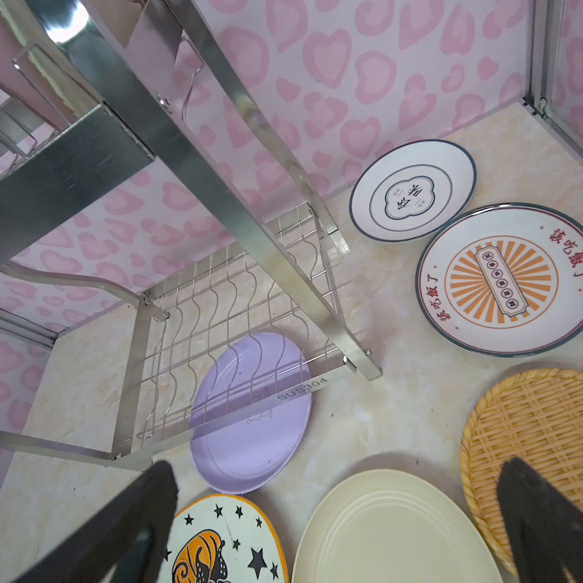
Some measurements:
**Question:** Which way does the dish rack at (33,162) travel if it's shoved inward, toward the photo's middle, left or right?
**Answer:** Right.

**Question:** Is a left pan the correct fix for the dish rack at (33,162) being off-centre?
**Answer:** Yes.

